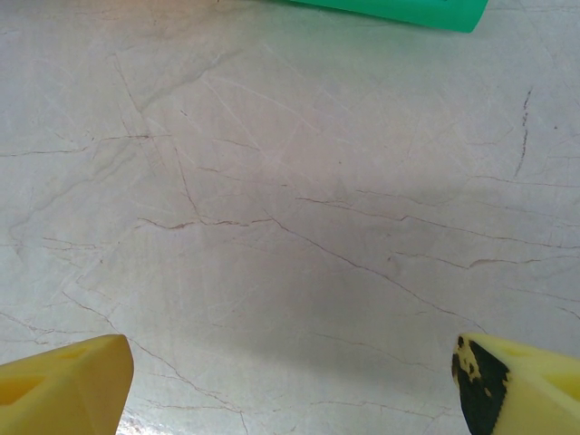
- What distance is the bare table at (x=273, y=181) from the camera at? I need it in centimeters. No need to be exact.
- Around 17 cm.
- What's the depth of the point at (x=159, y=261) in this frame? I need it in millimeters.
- Around 173 mm.
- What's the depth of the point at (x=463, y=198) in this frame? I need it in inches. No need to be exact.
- Around 6 in.
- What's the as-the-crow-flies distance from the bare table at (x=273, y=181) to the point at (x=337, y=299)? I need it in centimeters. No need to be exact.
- Around 6 cm.
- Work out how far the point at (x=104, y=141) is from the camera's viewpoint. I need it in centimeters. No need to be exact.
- Around 19 cm.
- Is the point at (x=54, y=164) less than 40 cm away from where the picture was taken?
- Yes.
